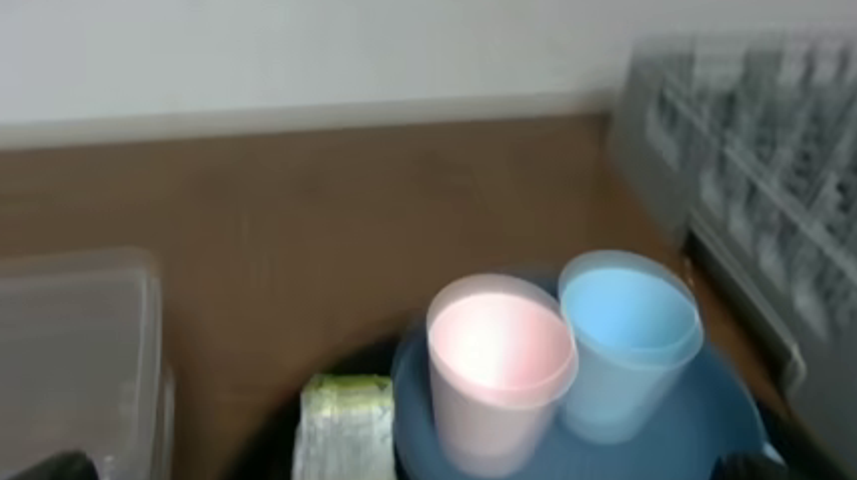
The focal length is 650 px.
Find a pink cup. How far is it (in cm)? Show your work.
Pixel: (501, 345)
Endpoints: (497, 275), (510, 473)
Apparent size = √((510 − 497)² + (473 − 275)²) = 198 px
Actual size ≈ 11.1 cm
Depth = focal length × actual size / apparent size = 650 × 11.1 / 198 = 36.4 cm
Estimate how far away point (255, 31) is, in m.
0.582
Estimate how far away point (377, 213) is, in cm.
55.1
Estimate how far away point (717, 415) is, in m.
0.372
